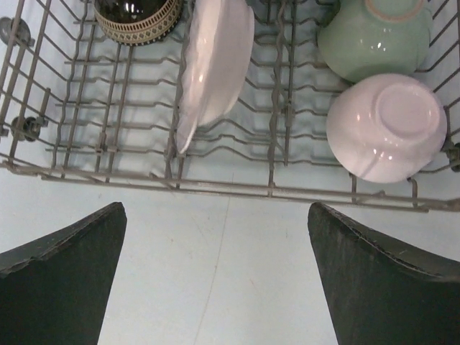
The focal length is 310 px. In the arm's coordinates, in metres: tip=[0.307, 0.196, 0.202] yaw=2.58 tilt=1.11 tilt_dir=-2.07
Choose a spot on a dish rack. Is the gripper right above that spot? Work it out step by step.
Dish rack: pixel (80, 127)
Going straight down, the gripper lands at: (241, 228)
Gap right in the image ≈ -0.194 m
Gap up in the image ≈ 0.124 m
Image right, in the arm's axes = (cos(yaw), sin(yaw)) = (cos(2.58), sin(2.58)) = (-0.846, 0.533)
Image up, in the arm's axes = (-sin(yaw), cos(yaw)) = (-0.533, -0.846)
Move = gap right · image right + gap up · image up = -0.194 · (-0.846, 0.533) + 0.124 · (-0.533, -0.846) = (0.098, -0.208) m
Target = tip + move = (0.307, 0.196) + (0.098, -0.208) = (0.405, -0.012) m
Length of the move = √(0.098² + (-0.208)²) = 0.230 m
Lined up (within 0.02 m)? 0.230 ≥ 0.02, so no
